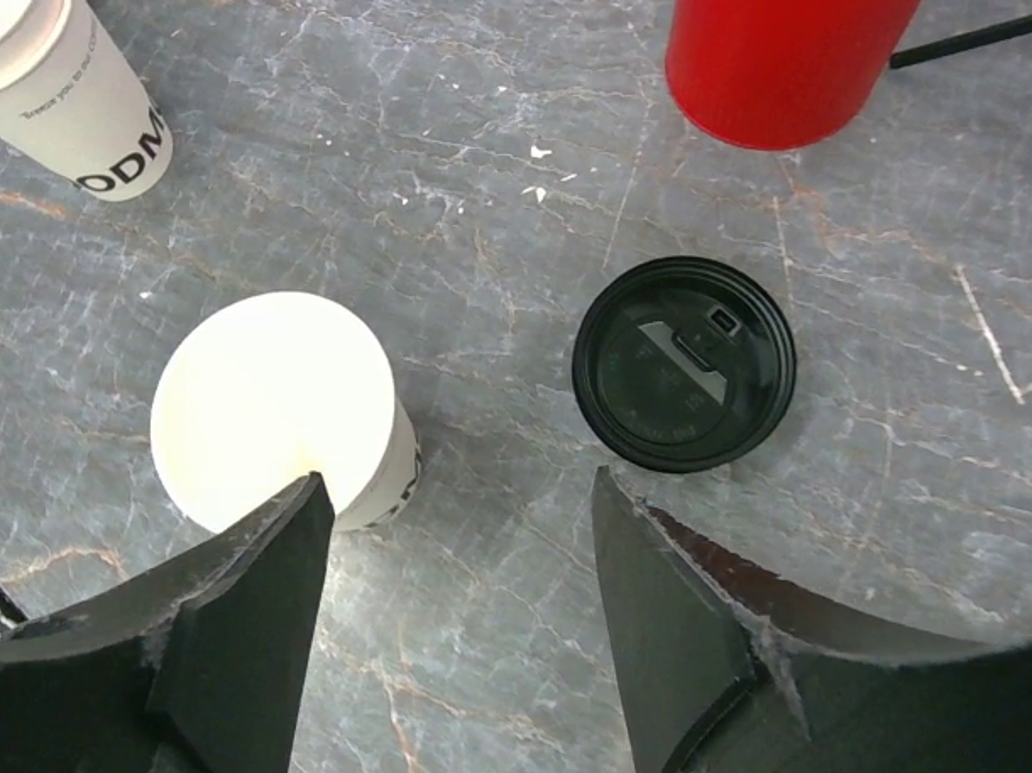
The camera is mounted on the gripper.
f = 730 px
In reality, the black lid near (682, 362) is 9.3 centimetres wide.
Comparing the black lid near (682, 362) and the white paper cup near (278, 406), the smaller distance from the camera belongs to the white paper cup.
